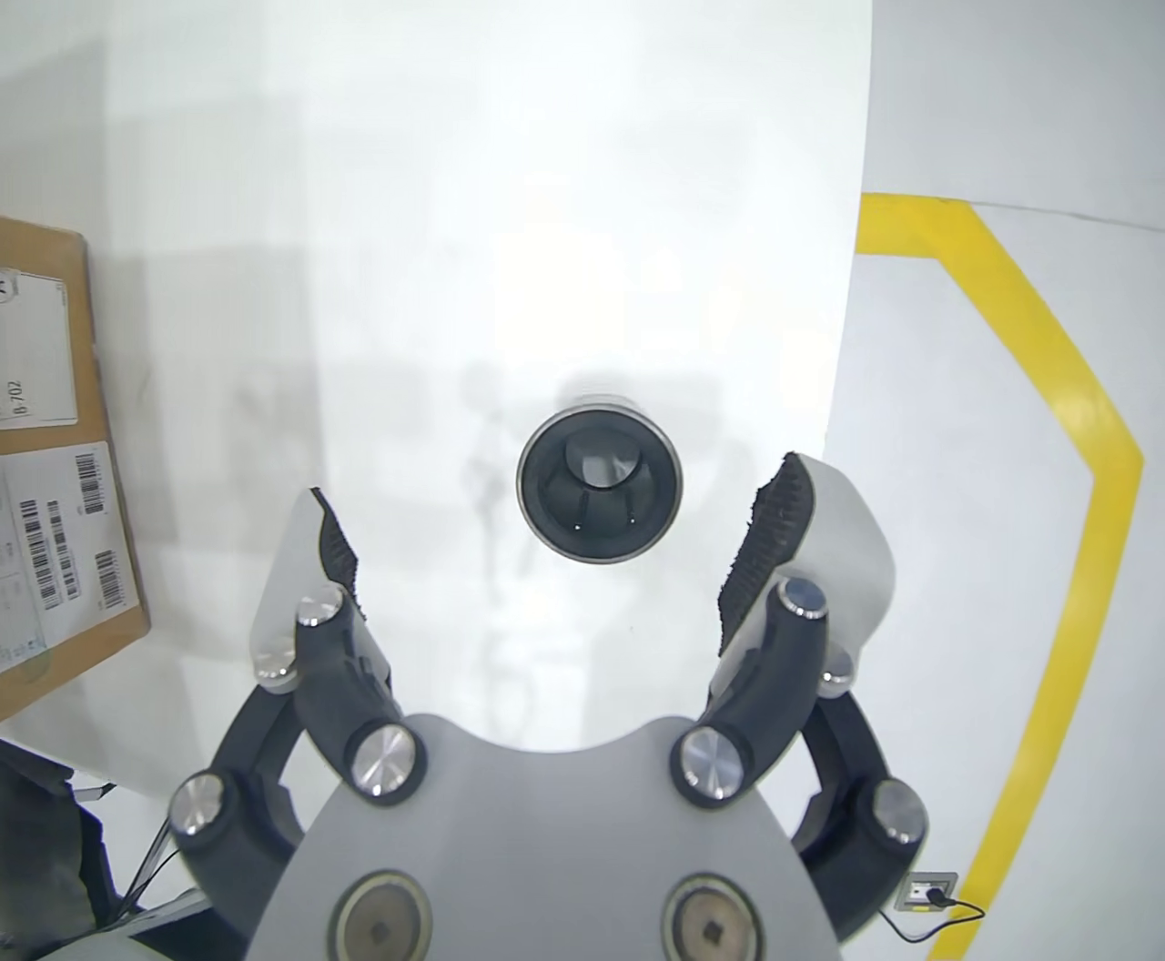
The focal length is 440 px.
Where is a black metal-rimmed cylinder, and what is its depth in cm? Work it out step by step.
Pixel: (599, 497)
Endpoints: (542, 427), (656, 541)
Size in pixels = √((656 − 542)² + (541 − 427)²) = 161 px
Real size ≈ 4.9 cm
Distance = focal length × real size / size in pixels = 440 × 4.9 / 161 = 13.4 cm
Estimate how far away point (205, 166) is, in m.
0.195
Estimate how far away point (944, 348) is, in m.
0.712
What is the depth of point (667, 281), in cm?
17.9
